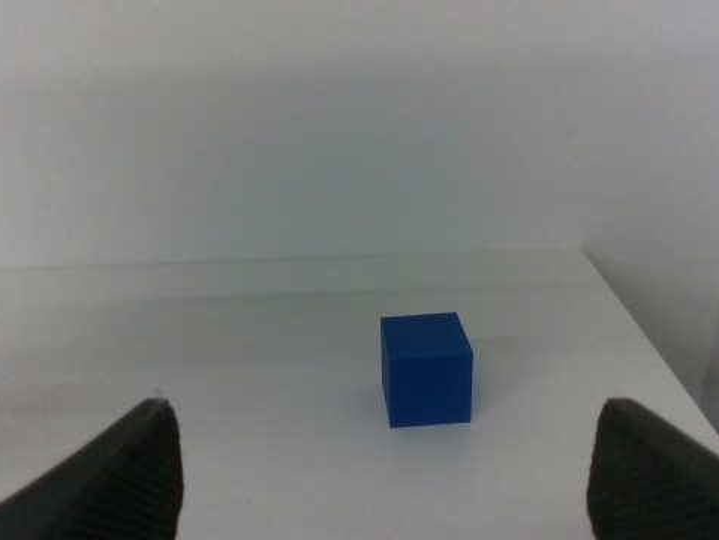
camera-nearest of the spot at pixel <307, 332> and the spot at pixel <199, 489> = spot at pixel <199, 489>
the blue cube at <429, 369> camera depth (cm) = 39.6
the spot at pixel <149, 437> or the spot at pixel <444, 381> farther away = spot at pixel <444, 381>
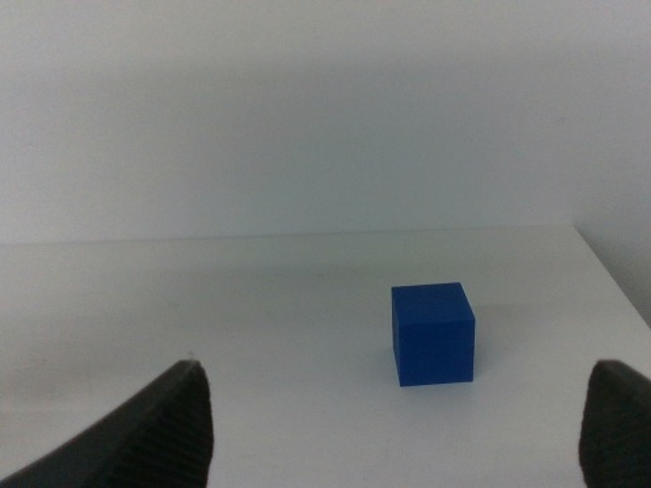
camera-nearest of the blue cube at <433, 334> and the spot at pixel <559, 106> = blue cube at <433, 334>
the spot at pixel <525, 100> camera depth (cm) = 59.8
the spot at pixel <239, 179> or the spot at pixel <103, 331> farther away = spot at pixel <239, 179>
